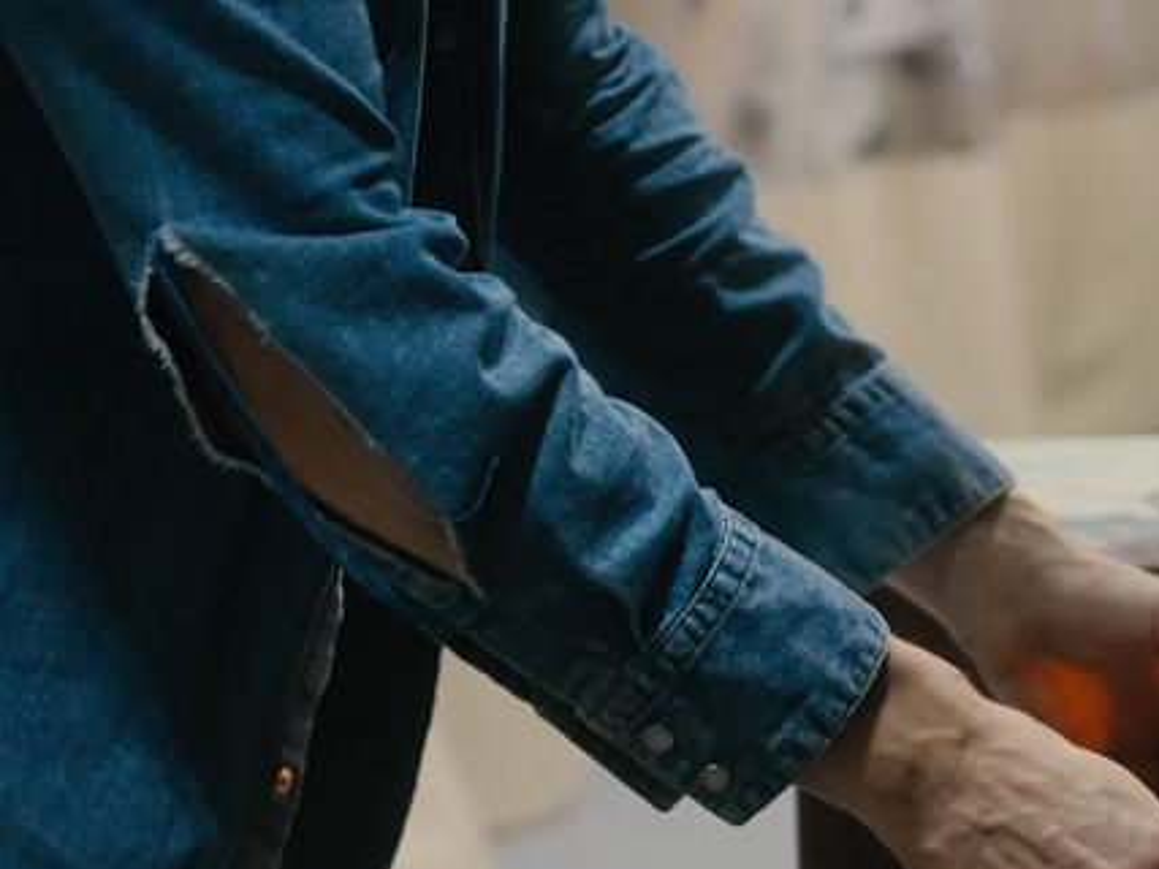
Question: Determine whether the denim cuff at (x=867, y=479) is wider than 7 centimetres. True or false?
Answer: true

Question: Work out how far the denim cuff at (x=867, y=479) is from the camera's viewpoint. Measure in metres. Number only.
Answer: 1.430

